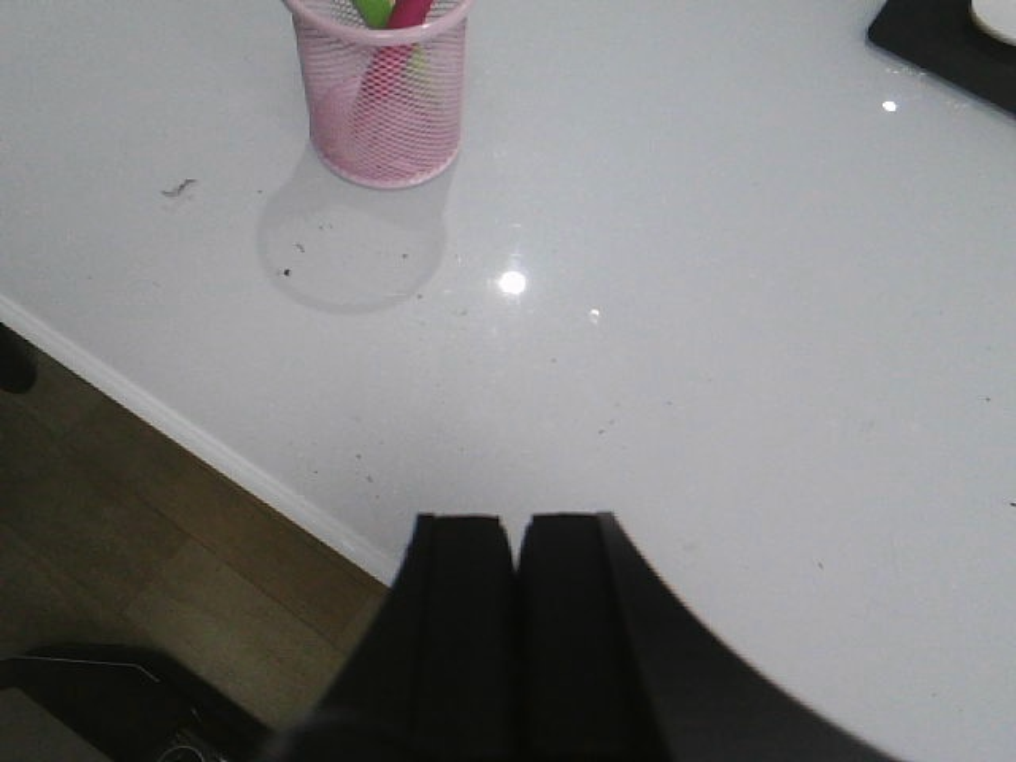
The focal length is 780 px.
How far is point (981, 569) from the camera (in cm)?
34.5
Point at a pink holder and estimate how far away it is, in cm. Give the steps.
Pixel: (383, 88)
Edge pixels: (305, 94), (461, 94)
Span in the image = 461 − 305 = 156 px
Physical span ≈ 7.4 cm
Depth = focal length × physical span ÷ span in the image = 780 × 7.4 ÷ 156 = 37.0 cm
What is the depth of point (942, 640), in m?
0.329
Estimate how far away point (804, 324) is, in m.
0.397
